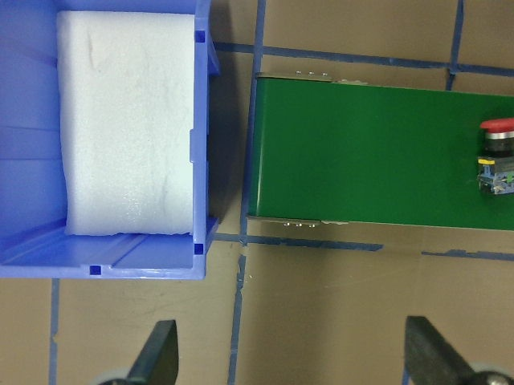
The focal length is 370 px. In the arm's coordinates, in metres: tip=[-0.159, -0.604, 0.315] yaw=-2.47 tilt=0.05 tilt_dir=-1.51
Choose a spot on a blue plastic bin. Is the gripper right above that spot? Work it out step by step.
Blue plastic bin: at (36, 249)
Where the gripper would land: (263, 221)
Gap right in the image ≈ -0.243 m
Gap up in the image ≈ -0.011 m
Image right, in the arm's axes = (cos(yaw), sin(yaw)) = (cos(-2.47), sin(-2.47)) = (-0.783, -0.622)
Image up, in the arm's axes = (-sin(yaw), cos(yaw)) = (0.622, -0.783)
Move = gap right · image right + gap up · image up = -0.243 · (-0.783, -0.622) + (-0.011) · (0.622, -0.783) = (0.183, 0.160) m
Target = tip + move = (-0.159, -0.604) + (0.183, 0.160) = (0.024, -0.444) m
Distance to move = √(0.183² + 0.160²) = 0.243 m
Lined up (within 0.02 m)? 0.243 ≥ 0.02, so no
